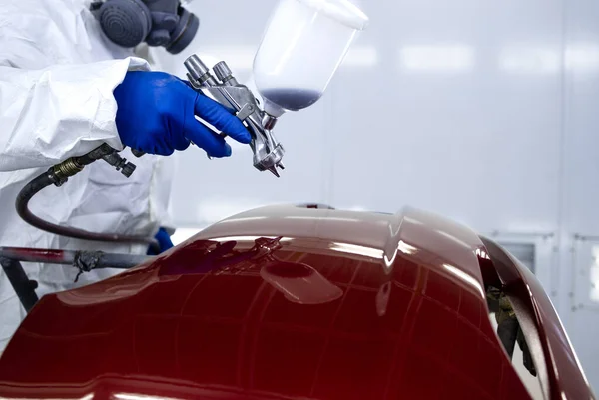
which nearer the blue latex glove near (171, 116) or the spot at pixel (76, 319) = spot at pixel (76, 319)
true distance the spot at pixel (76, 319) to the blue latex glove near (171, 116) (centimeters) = 32.9
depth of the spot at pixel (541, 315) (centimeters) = 88.9
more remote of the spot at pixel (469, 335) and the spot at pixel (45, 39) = spot at pixel (45, 39)
